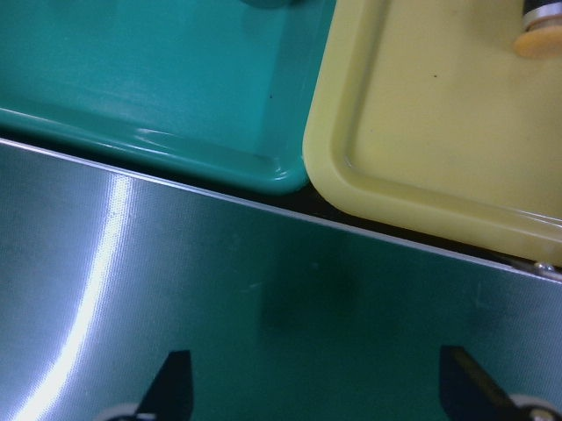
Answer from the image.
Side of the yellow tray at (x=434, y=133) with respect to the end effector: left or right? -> Pretty sure it's right.
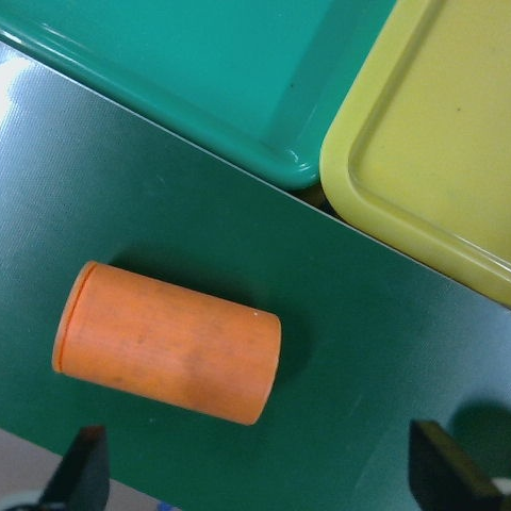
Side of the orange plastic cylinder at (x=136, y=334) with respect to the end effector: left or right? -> Pretty sure it's left.
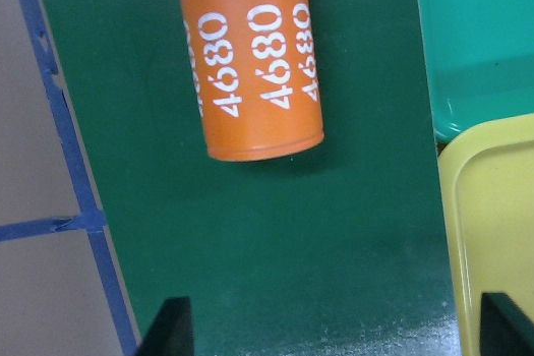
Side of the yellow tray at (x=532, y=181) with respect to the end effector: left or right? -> Pretty sure it's right.
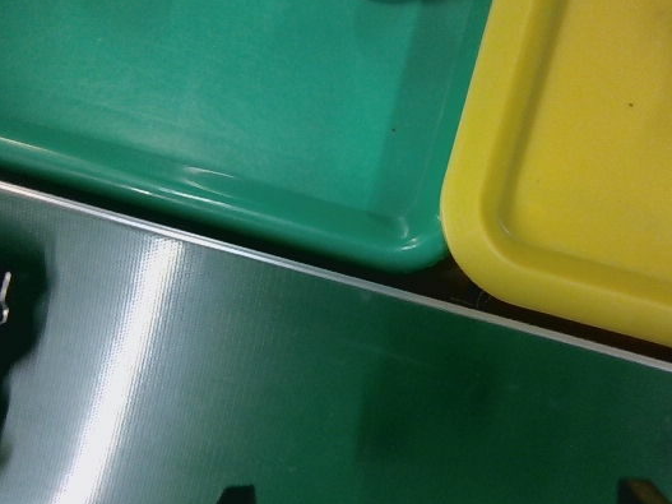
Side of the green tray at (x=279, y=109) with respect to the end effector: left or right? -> Pretty sure it's left.
